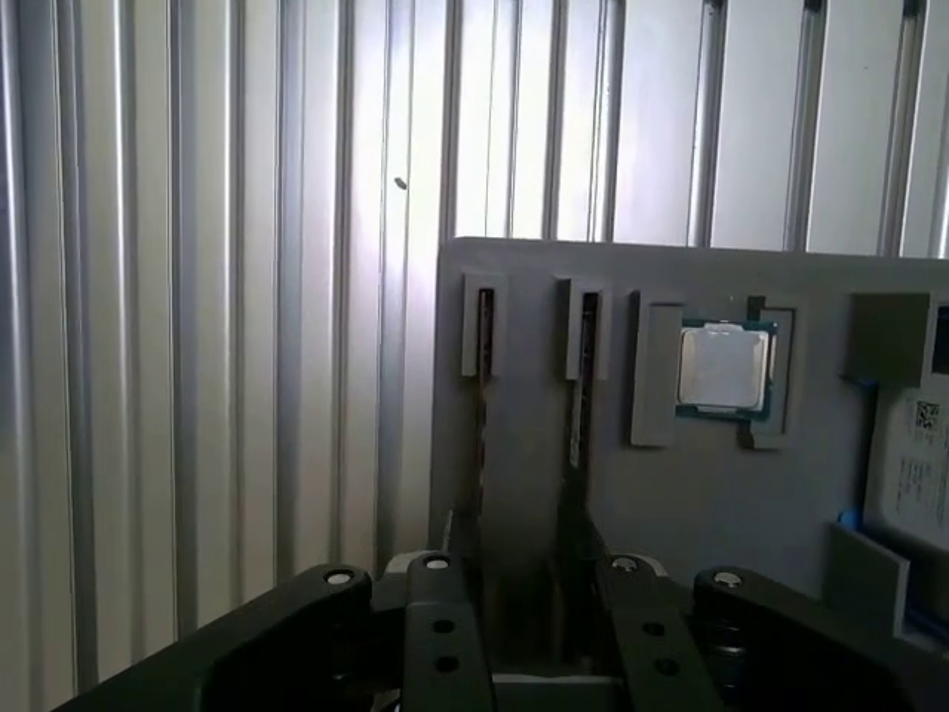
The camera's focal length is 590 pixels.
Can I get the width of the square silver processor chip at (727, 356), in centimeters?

Maybe 3.2cm.

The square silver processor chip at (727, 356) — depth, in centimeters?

The camera is 21.7cm from the square silver processor chip at (727, 356).

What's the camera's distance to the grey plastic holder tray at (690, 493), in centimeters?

Depth: 23.0cm.

